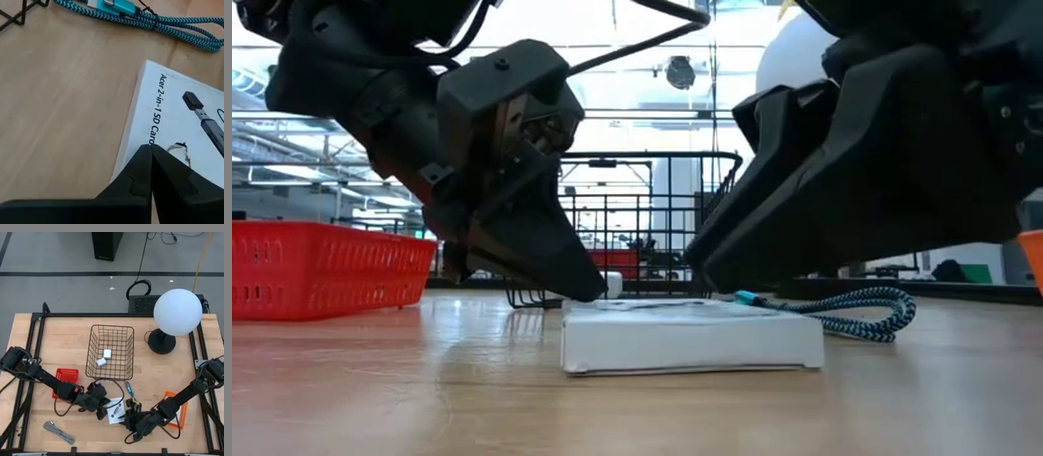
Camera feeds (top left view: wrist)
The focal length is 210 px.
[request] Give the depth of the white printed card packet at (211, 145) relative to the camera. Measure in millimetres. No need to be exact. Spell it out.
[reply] one hundred fourteen millimetres
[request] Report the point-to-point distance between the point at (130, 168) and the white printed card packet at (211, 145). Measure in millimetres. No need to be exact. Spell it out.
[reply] sixty-two millimetres
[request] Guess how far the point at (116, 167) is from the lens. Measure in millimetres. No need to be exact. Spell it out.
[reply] one hundred seven millimetres
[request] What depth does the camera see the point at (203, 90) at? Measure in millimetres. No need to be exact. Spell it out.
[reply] one hundred twenty-nine millimetres
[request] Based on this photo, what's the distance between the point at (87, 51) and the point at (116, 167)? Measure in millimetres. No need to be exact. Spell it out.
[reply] seventy-two millimetres
